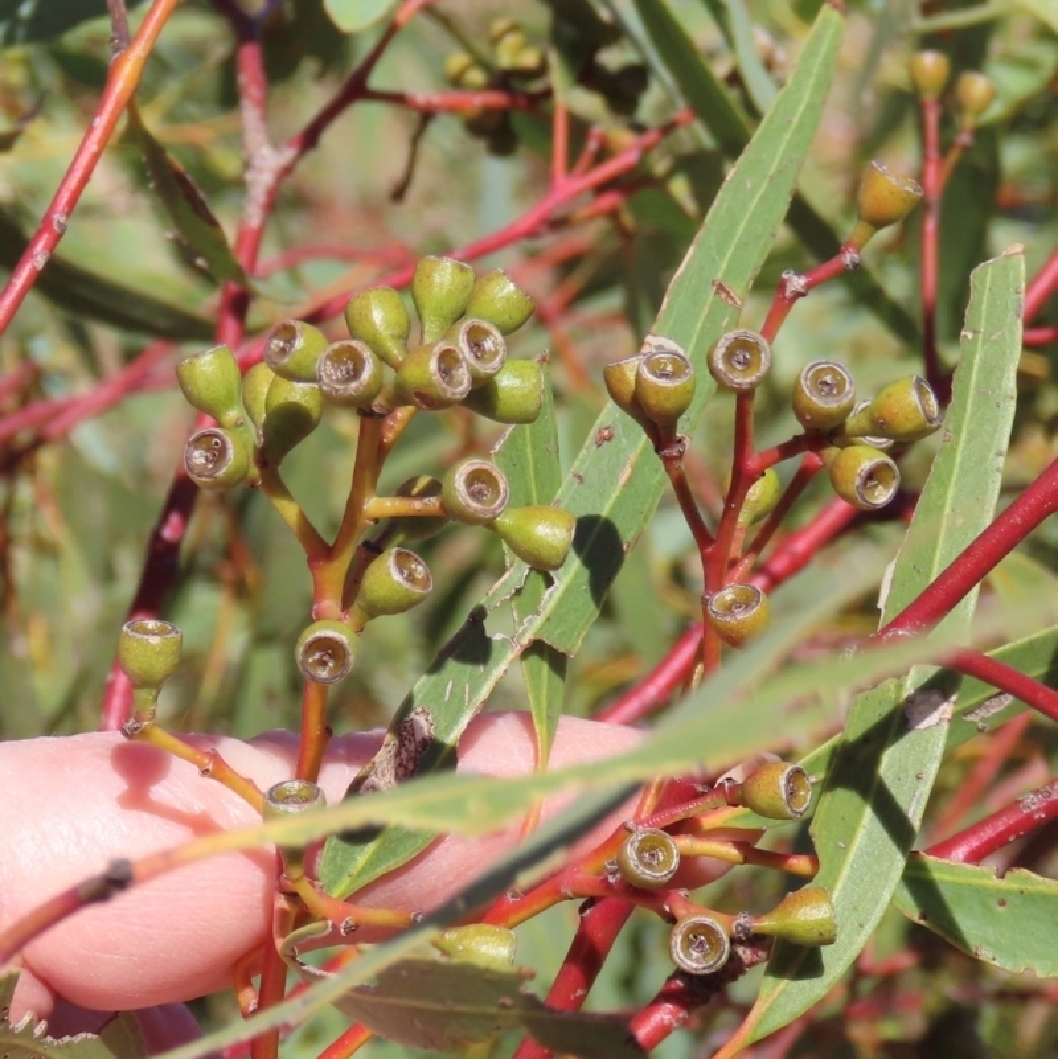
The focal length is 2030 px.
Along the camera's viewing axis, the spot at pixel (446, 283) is 6 in out.
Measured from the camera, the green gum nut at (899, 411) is 6 in away.
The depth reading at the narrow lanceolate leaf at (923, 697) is 6 in.
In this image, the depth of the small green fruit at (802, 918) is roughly 6 in.
